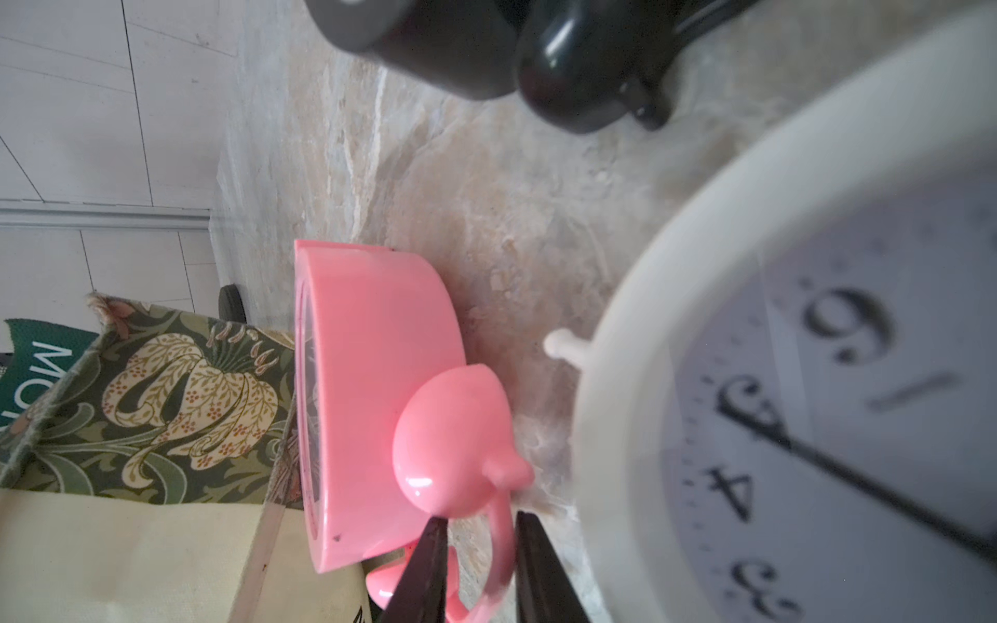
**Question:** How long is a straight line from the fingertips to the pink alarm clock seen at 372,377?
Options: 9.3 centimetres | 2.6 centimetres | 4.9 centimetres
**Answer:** 4.9 centimetres

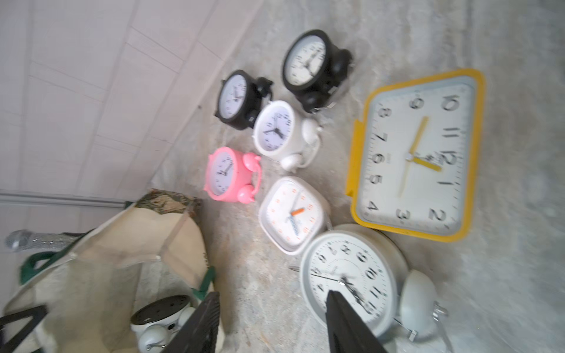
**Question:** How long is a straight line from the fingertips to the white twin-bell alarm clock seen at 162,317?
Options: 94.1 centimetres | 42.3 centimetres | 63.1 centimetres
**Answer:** 42.3 centimetres

